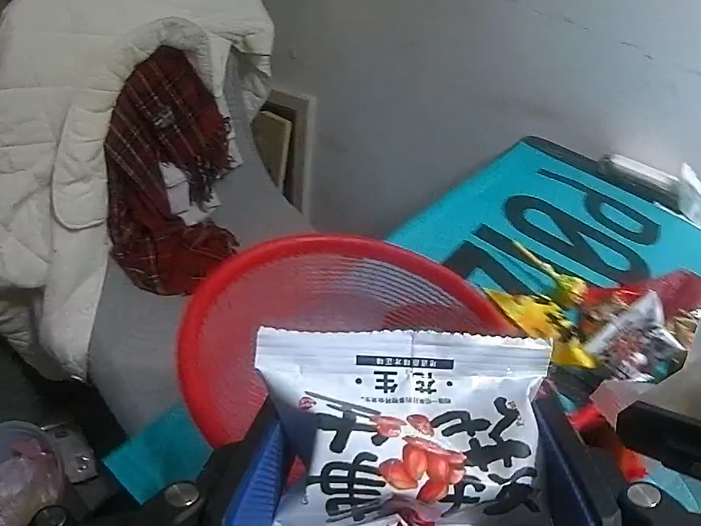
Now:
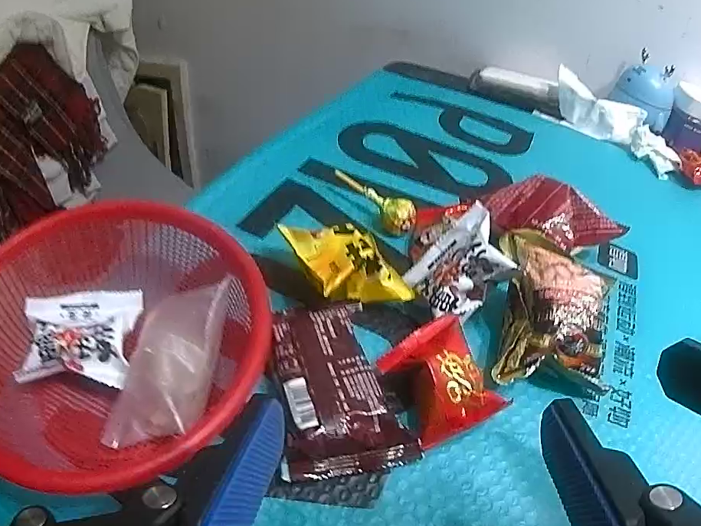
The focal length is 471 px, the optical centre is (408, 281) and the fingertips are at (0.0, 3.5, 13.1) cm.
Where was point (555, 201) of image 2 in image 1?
[697, 294]
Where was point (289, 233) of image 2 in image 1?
[492, 294]
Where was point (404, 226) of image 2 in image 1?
[576, 301]
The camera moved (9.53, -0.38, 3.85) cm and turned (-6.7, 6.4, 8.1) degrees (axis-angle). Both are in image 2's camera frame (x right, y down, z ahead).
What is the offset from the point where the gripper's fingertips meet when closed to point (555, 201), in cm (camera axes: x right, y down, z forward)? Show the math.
Match in image 1: (697, 294)
Lens distortion: too large to triangulate
Estimated depth ~ 32.5 cm
Right of the camera ~ 10.6 cm
Down from the camera ~ -5.8 cm
From the fingertips = (right, down, depth) - fingertips = (10.6, -5.8, 32.5) - (0.0, 3.5, 13.1) = (10.6, -9.3, 19.4) cm
Between the fingers? no
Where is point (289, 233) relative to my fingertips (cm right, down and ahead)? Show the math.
Match in image 1: (492, 294)
Lens distortion: small
Without the rotation = (492, 294) rotated by (6.7, -6.4, -8.1) degrees = (436, 231)
Parallax in x = 436 - 289 = 147 px
Pixels from centre = 436 - 408 = 28 px
Depth = (focal length * move right - pixels from centre * move ahead) / parallax = (471 * 9.53 - 28 * 3.85) / 147 = (4488.63 - 107.8) / 147 = 4380.83 / 147 = 29.8 cm
Right of the camera ~ -7.7 cm
Down from the camera ~ -3.1 cm
From the fingertips = (right, down, depth) - fingertips = (-7.7, -3.1, 29.8) - (0.0, 3.5, 13.1) = (-7.7, -6.6, 16.7) cm
Between the fingers? no
